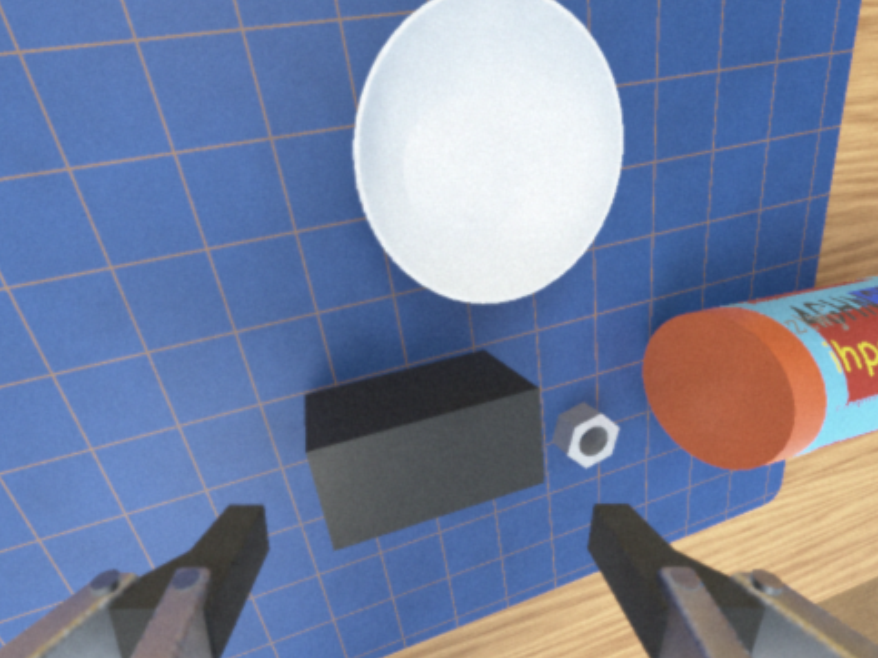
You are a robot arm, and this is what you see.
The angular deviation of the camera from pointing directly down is 24°.
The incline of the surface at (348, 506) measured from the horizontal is 0°.
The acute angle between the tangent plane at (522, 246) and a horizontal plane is 42°.
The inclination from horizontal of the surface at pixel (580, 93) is 63°.
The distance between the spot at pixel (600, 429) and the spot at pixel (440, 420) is 4in.
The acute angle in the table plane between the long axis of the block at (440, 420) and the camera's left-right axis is 8°.
